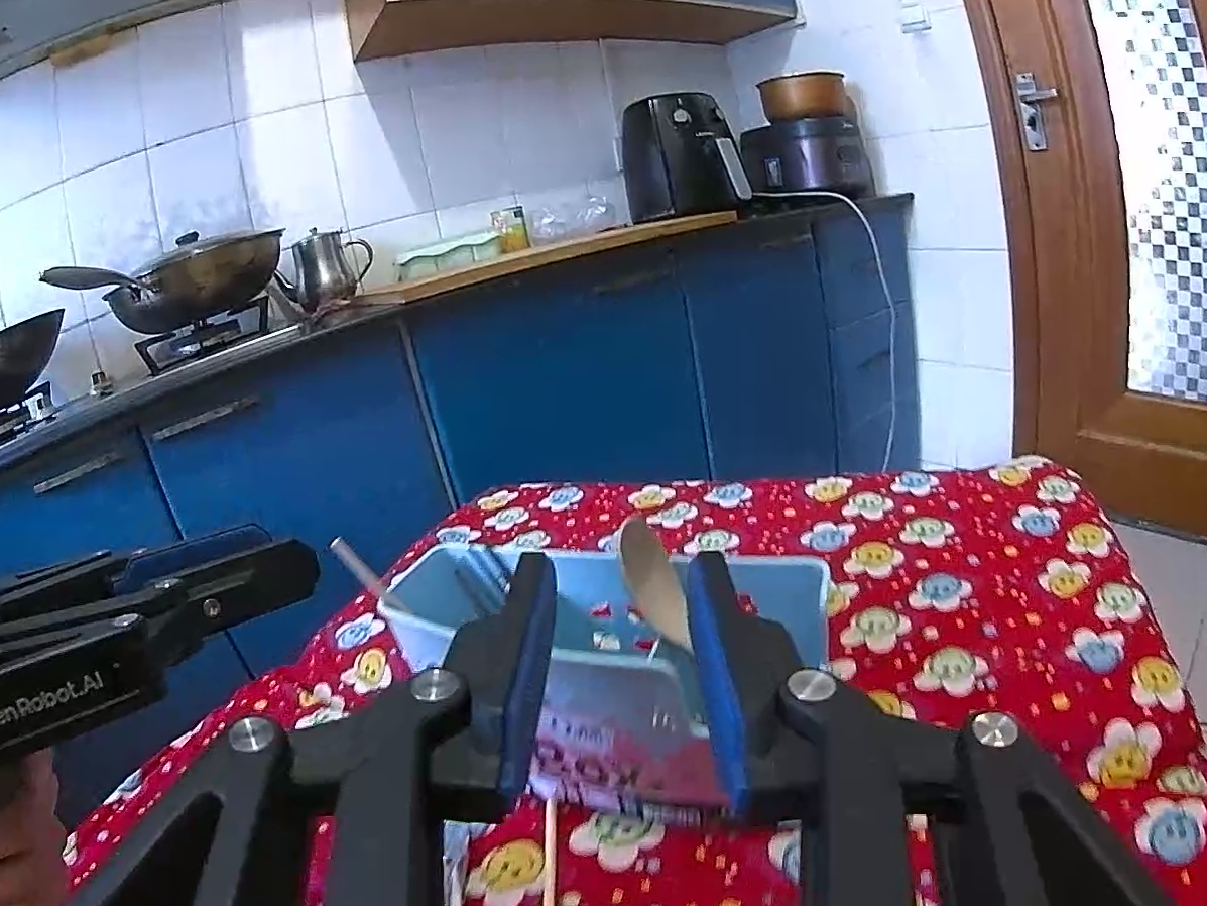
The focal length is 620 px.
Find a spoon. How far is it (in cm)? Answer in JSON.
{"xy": [656, 596], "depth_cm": 24.1}
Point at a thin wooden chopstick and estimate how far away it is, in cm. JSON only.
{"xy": [551, 904], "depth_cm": 19.5}
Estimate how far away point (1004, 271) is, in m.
1.226
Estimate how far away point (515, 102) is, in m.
1.308
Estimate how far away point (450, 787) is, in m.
0.064
